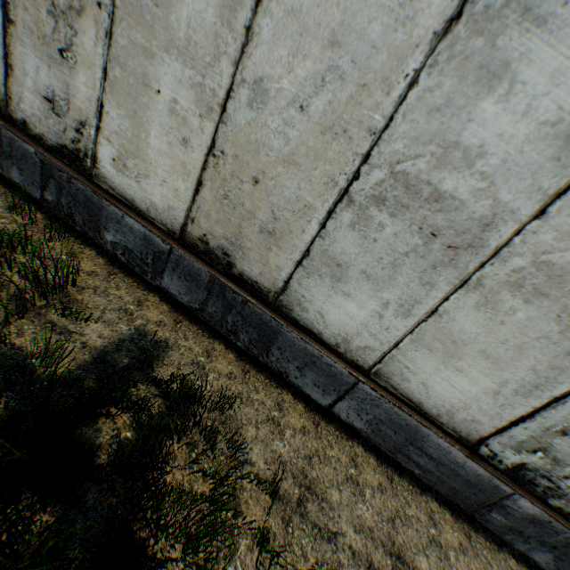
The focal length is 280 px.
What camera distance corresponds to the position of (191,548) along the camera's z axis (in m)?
1.85

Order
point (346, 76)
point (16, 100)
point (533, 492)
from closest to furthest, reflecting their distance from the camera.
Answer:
1. point (346, 76)
2. point (533, 492)
3. point (16, 100)

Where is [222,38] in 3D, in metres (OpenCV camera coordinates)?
(-0.48, -1.88, 2.18)

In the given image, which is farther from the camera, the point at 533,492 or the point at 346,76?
the point at 533,492

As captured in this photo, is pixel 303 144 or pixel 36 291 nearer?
pixel 303 144

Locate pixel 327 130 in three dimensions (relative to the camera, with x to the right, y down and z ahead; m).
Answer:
(0.32, -1.18, 2.17)

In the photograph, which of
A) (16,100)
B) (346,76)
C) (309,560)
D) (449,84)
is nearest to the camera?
(449,84)

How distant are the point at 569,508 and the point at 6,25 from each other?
713 centimetres

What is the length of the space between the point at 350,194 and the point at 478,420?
242cm

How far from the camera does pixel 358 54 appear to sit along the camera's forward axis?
193 cm

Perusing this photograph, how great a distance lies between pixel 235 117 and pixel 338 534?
3.69 meters

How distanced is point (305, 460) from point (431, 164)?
287 cm

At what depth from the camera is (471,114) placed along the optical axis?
1.85 m

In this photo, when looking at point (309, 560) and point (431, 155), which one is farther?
point (309, 560)

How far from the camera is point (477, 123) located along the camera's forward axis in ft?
6.09

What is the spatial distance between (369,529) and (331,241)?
268 centimetres

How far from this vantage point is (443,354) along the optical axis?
8.35 ft

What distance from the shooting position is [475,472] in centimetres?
287

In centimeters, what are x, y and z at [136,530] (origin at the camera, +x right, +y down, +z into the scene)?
(-90, 149, 173)

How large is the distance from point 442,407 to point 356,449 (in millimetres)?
1101

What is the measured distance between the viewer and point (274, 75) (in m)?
2.15

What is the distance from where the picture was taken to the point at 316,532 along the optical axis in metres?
2.43

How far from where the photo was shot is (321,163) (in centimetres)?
228
